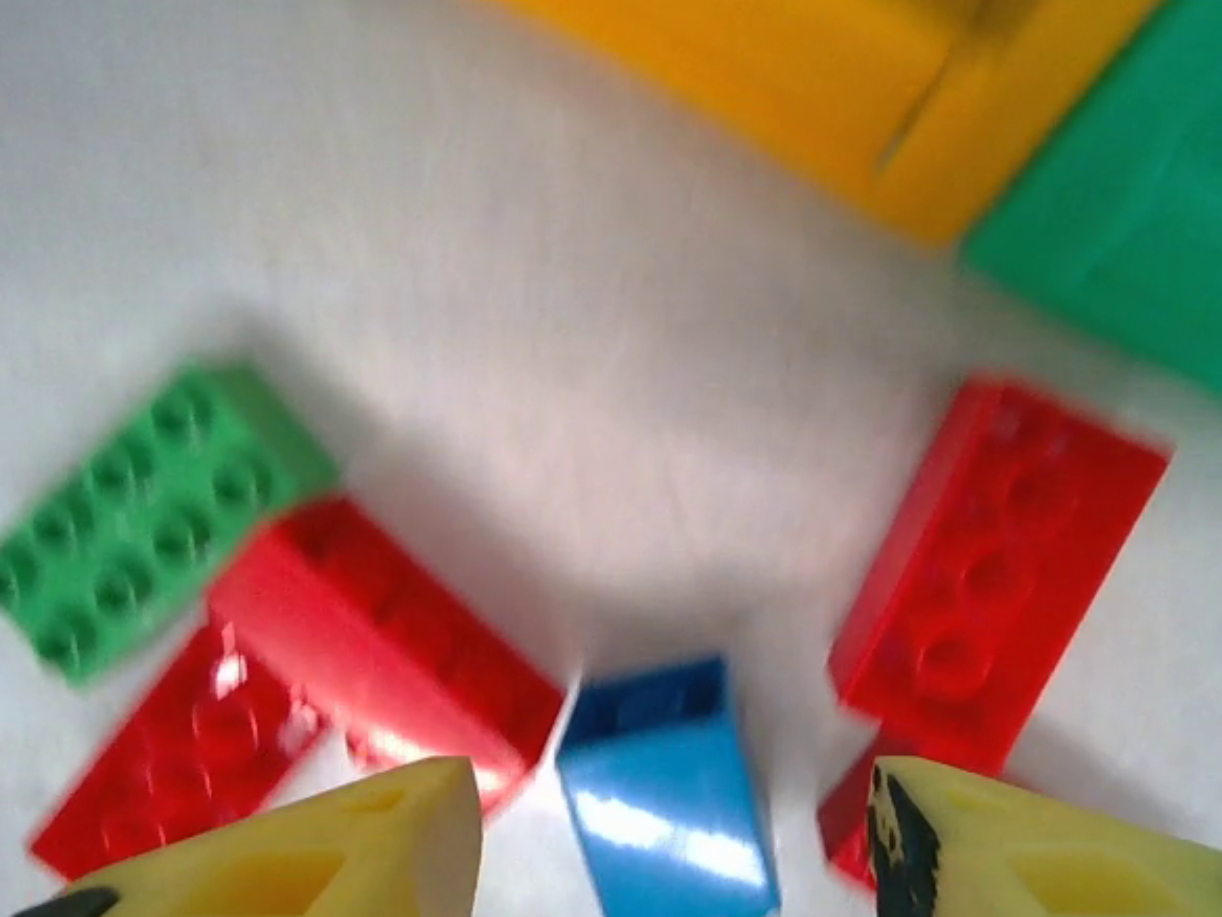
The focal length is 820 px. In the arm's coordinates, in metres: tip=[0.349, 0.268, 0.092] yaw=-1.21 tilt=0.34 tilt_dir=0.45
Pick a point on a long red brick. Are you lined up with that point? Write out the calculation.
Long red brick: pixel (388, 639)
Going straight down, the gripper lands at: (681, 618)
Gap right in the image ≈ -0.049 m
Gap up in the image ≈ 0.005 m, ignoring height (the point only appears below the landing spot because of the viewpoint)
Image right, in the arm's axes = (cos(yaw), sin(yaw)) = (cos(-1.21), sin(-1.21)) = (0.353, -0.936)
Image up, in the arm's axes = (-sin(yaw), cos(yaw)) = (0.936, 0.353)
Move = gap right × image right + gap up × image up = -0.049 × (0.353, -0.936) + 0.005 × (0.936, 0.353) = (-0.013, 0.048) m
New position = tip + move = (0.349, 0.268) + (-0.013, 0.048) = (0.336, 0.316) m
Length of the move = √((-0.013)² + 0.048²) = 0.050 m
Lined up (within 0.02 m)? 0.050 ≥ 0.02, so no
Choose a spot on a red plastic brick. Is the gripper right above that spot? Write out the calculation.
Red plastic brick: pixel (997, 578)
Going straight down, the gripper lands at: (681, 618)
Gap right in the image ≈ 0.055 m
Gap up in the image ≈ 0.013 m
Image right, in the arm's axes = (cos(yaw), sin(yaw)) = (cos(-1.21), sin(-1.21)) = (0.353, -0.936)
Image up, in the arm's axes = (-sin(yaw), cos(yaw)) = (0.936, 0.353)
Move = gap right × image right + gap up × image up = 0.055 × (0.353, -0.936) + 0.013 × (0.936, 0.353) = (0.032, -0.047) m
New position = tip + move = (0.349, 0.268) + (0.032, -0.047) = (0.381, 0.221) m
Length of the move = √(0.032² + (-0.047)²) = 0.057 m
Lined up (within 0.02 m)? 0.057 ≥ 0.02, so no
